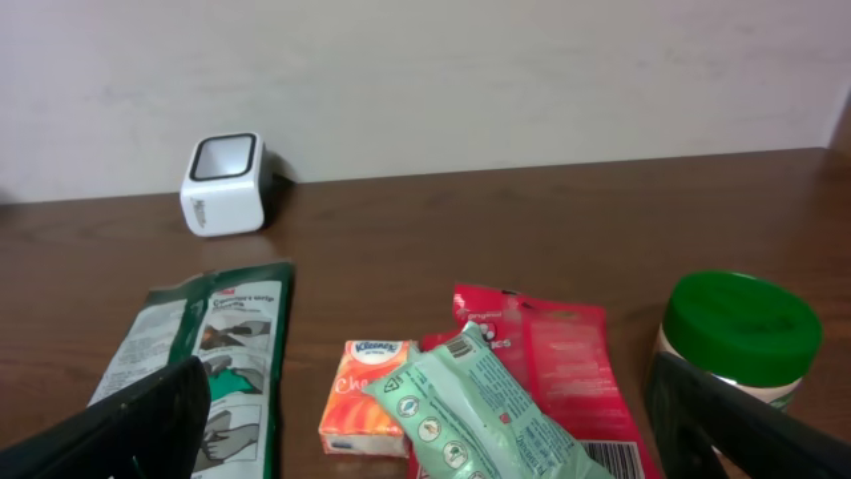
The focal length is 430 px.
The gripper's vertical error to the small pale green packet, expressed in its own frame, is ten centimetres down.
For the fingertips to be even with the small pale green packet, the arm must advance eight centimetres.
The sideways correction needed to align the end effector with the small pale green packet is three centimetres to the right.
